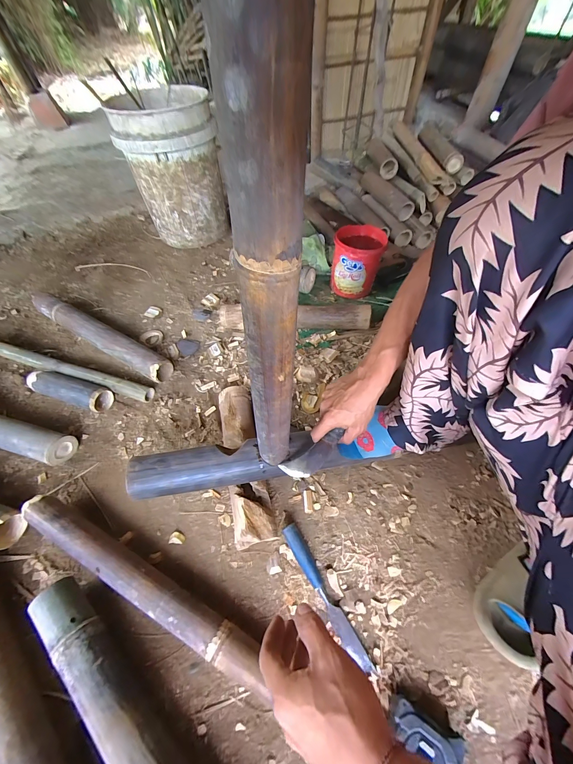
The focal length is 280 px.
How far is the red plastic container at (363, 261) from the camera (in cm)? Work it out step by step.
Edges: (357, 224), (357, 299)
True size ≈ 22.2 cm
Size in the image = 299 - 224 = 75 px
Distance = focal length × true size / size in the image = 280 × 22.2 / 75 = 82.9 cm
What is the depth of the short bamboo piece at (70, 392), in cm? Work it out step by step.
Edges: (25, 376), (113, 403)
True size ≈ 22.4 cm
Size in the image = √((113 - 25)² + (403 - 376)²) = 92 px
Distance = focal length × true size / size in the image = 280 × 22.4 / 92 = 68.2 cm
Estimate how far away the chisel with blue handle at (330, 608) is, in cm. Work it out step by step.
Edges: (285, 525), (370, 676)
True size ≈ 27.6 cm
Size in the image = √((370 - 285)² + (676 - 525)²) = 173 px
Distance = focal length × true size / size in the image = 280 × 27.6 / 173 = 44.7 cm
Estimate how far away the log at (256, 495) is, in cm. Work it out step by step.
Edges: (231, 386), (256, 545)
True size ≈ 32.6 cm
Size in the image = √((256 - 231)² + (545 - 386)²) = 161 px
Distance = focal length × true size / size in the image = 280 × 32.6 / 161 = 56.7 cm
